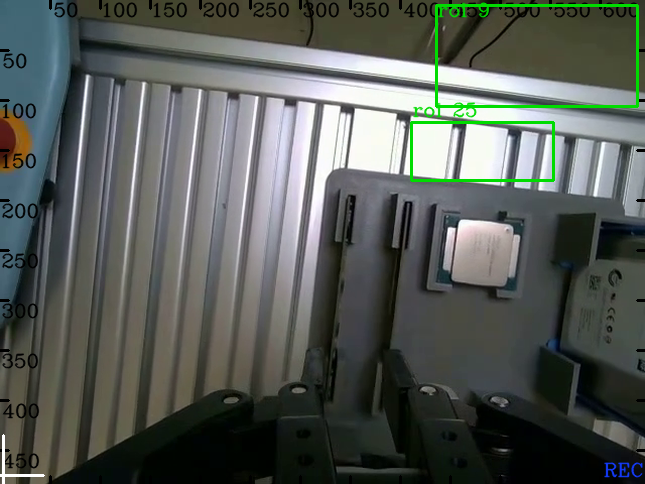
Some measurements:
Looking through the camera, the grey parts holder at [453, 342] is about 275 mm away.
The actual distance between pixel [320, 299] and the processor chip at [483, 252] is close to 113 mm.
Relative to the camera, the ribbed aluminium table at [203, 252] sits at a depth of 282 mm.
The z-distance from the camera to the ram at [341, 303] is 275 mm.
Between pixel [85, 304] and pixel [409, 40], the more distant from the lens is pixel [409, 40].
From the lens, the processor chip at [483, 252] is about 260 mm away.
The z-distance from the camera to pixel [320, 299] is 280 mm.
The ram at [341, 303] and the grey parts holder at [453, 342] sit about 83 mm from each other.
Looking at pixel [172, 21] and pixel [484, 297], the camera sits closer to pixel [484, 297].
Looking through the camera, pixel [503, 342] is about 275 mm away.
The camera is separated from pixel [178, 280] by 282 mm.
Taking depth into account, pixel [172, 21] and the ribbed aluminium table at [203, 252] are 1093 mm apart.
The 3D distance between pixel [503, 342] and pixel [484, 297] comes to 35 mm.
